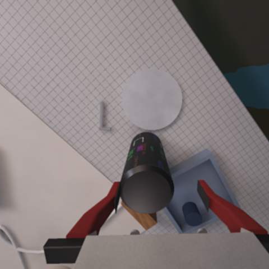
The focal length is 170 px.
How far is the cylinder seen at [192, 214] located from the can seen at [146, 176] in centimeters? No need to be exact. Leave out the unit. 18
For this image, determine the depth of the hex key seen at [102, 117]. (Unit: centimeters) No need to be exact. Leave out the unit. 27
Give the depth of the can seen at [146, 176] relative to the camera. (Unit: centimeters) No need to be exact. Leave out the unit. 15
